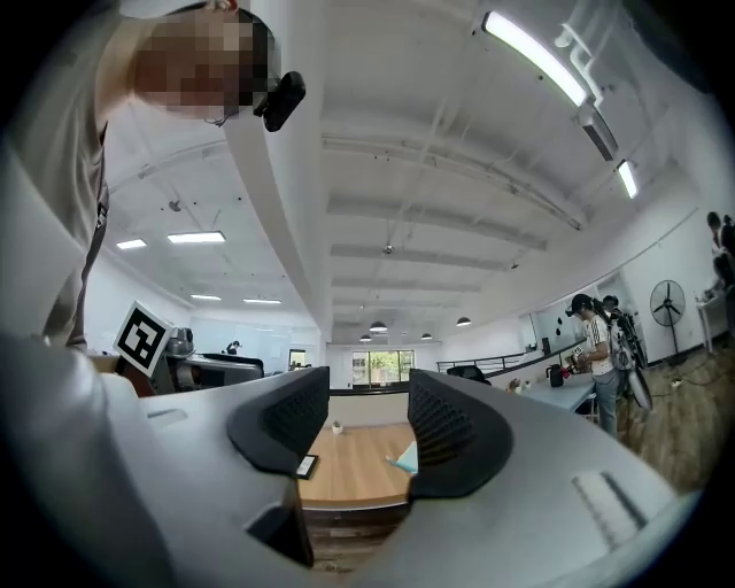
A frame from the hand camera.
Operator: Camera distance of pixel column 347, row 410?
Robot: 1.14m
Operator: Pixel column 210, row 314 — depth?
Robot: 4.73m
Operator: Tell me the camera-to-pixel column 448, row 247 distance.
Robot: 4.09m
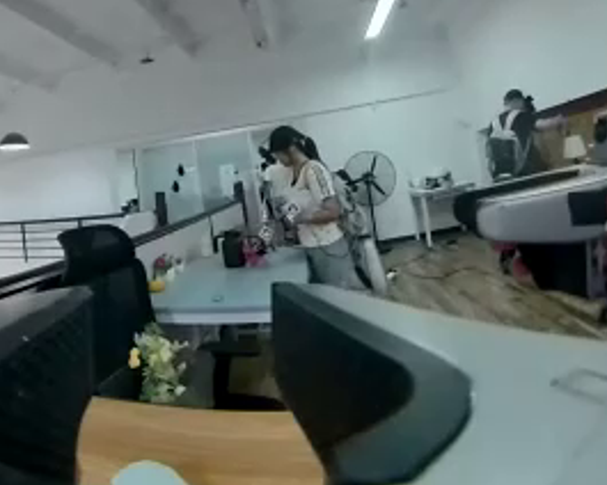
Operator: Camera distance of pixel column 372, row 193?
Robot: 5.32m
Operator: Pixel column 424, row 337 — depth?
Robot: 0.07m
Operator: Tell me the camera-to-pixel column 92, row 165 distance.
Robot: 5.15m
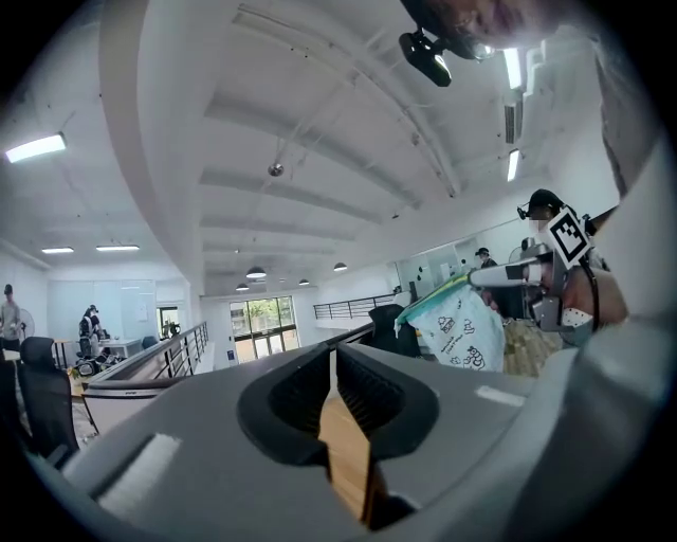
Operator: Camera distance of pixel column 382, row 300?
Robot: 6.00m
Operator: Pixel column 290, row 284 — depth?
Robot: 7.35m
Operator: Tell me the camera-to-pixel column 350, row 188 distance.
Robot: 3.76m
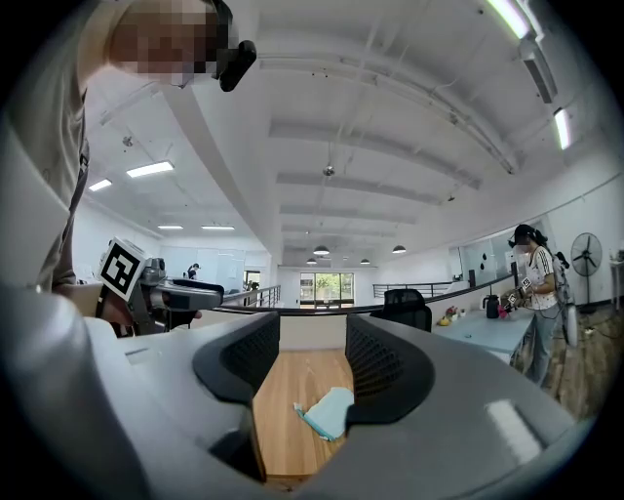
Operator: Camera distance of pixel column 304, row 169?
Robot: 3.34m
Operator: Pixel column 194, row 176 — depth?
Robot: 2.96m
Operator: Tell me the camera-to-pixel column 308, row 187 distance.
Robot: 3.87m
